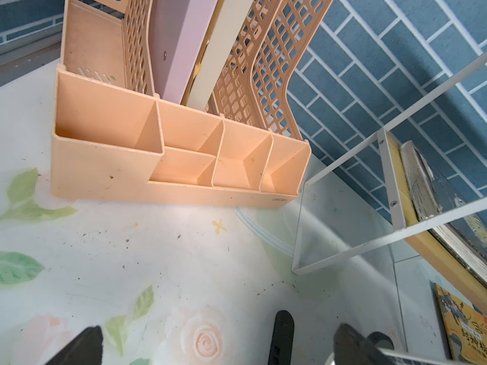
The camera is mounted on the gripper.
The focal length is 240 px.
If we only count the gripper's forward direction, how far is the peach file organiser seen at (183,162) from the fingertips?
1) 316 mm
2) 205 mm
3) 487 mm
2) 205 mm
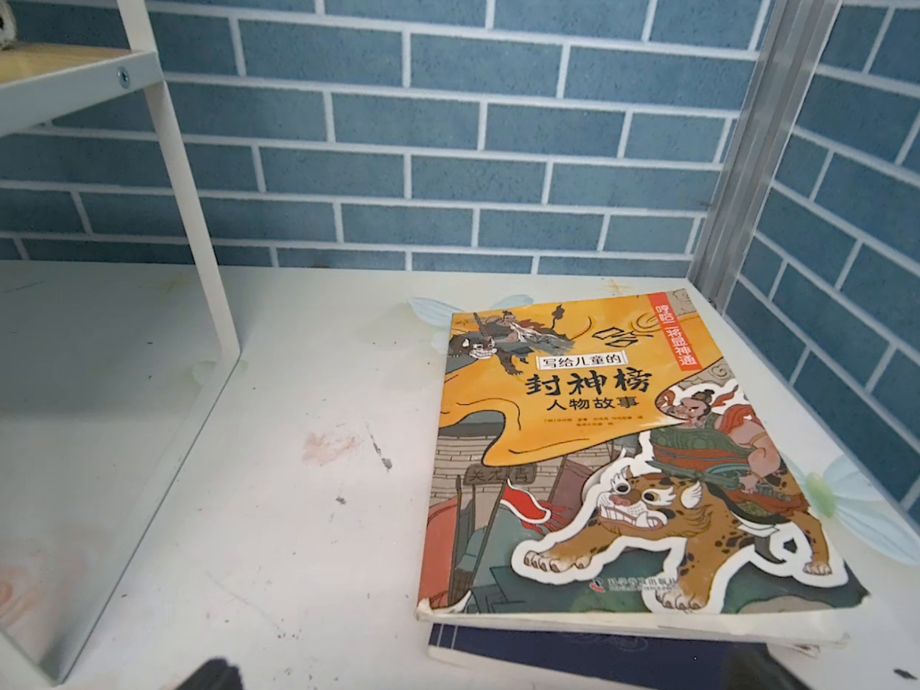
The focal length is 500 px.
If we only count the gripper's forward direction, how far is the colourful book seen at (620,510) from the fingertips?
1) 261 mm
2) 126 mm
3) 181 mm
2) 126 mm
